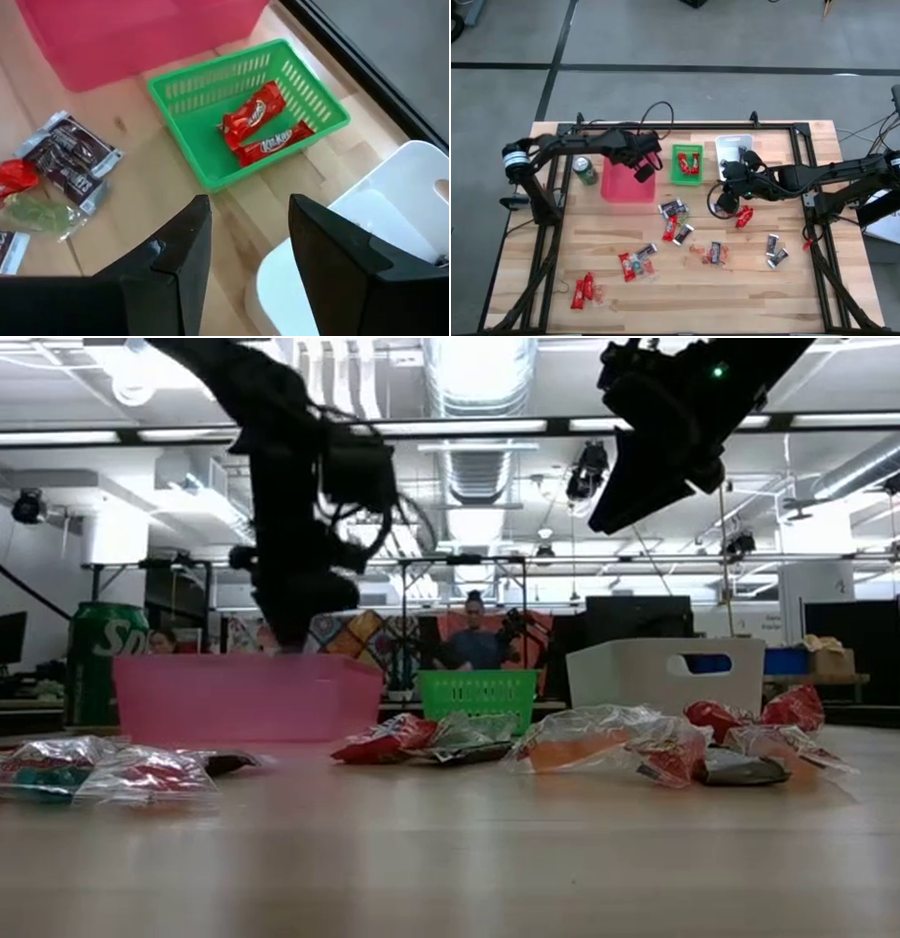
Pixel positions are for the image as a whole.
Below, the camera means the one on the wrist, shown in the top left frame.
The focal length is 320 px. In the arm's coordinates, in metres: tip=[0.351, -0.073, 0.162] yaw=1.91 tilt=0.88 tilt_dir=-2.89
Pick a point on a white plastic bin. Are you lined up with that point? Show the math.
White plastic bin: at (406, 195)
Where the gripper would land if it went straight down: (216, 285)
Error right in the image ≈ 0.173 m
Error up in the image ≈ 0.080 m
Image right, in the arm's axes = (cos(yaw), sin(yaw)) = (cos(1.91), sin(1.91)) = (-0.333, 0.943)
Image up, in the arm's axes = (-sin(yaw), cos(yaw)) = (-0.943, -0.333)
Move = error right × image right + error up × image up = 0.173 × (-0.333, 0.943) + 0.080 × (-0.943, -0.333) = (-0.133, 0.136) m
Target = tip + move = (0.351, -0.073) + (-0.133, 0.136) = (0.218, 0.063) m
Distance to move = √((-0.133)² + 0.136²) = 0.190 m
Lined up (within 0.02 m)? 0.190 ≥ 0.02, so no
